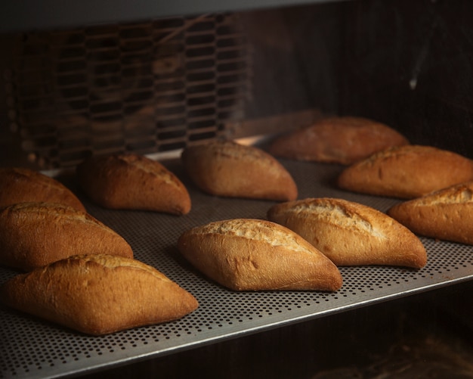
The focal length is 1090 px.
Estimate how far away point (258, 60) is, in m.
1.210
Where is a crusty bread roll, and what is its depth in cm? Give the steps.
Pixel: (258, 256)
Edge pixels: (177, 241), (341, 276)
Apparent size = √((341 − 177)² + (276 − 241)²) = 168 px
Real size ≈ 14.3 cm
Depth = focal length × real size ÷ apparent size = 1090 × 14.3 ÷ 168 = 92.8 cm
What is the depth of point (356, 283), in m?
0.949
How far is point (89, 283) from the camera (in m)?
0.873
